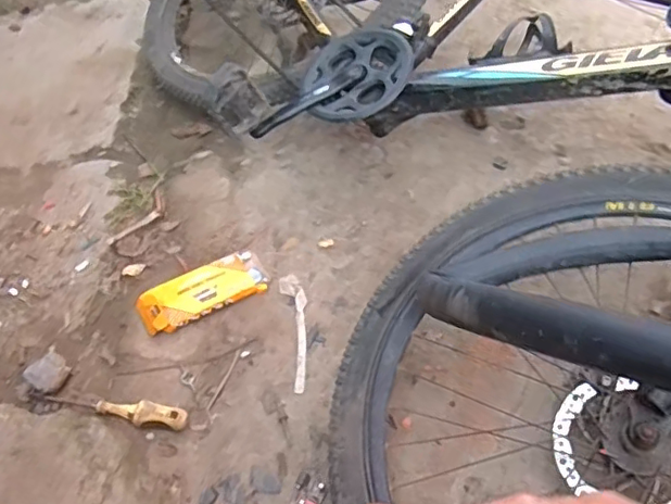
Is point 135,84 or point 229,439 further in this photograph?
point 135,84

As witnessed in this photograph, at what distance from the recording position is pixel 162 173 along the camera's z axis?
110.0 centimetres

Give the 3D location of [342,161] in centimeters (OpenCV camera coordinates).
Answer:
(1.3, -16.1, 109.1)

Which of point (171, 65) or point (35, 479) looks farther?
point (171, 65)

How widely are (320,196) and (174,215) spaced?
0.246 metres

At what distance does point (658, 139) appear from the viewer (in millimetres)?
1046

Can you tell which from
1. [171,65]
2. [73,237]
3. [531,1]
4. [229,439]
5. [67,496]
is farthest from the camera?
[531,1]

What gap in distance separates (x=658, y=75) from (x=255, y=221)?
622mm

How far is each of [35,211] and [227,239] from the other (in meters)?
0.359

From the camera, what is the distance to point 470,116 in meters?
1.103

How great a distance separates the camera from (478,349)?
0.821 metres

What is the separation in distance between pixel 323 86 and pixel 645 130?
574mm

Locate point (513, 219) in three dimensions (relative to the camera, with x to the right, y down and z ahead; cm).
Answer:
(21.9, -3.9, 75.6)

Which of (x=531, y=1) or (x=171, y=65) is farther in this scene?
(x=531, y=1)

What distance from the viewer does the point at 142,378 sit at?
0.829m

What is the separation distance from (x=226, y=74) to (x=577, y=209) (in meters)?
0.488

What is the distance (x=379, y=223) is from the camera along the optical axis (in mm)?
984

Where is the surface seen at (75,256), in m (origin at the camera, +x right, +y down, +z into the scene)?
(-0.412, 0.008, 0.972)

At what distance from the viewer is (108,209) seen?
1040 millimetres

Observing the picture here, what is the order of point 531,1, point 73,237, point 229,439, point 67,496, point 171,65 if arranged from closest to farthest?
1. point 67,496
2. point 229,439
3. point 73,237
4. point 171,65
5. point 531,1

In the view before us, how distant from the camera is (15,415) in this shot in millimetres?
754

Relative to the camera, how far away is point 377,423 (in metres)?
0.687

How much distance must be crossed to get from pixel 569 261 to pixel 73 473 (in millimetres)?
623
